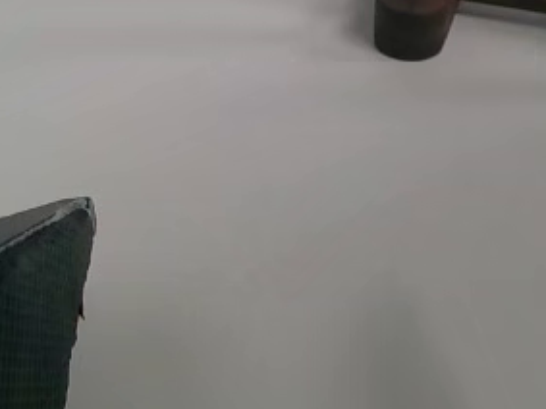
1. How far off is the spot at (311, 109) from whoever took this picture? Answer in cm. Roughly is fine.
23 cm.
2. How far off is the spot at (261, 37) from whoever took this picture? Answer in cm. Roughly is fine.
26 cm.
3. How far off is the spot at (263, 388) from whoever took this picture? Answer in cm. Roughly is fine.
16 cm.
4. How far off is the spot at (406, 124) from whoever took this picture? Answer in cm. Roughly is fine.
22 cm.
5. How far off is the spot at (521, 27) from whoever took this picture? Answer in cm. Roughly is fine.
25 cm.
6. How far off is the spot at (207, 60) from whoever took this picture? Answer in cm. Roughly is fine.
25 cm.
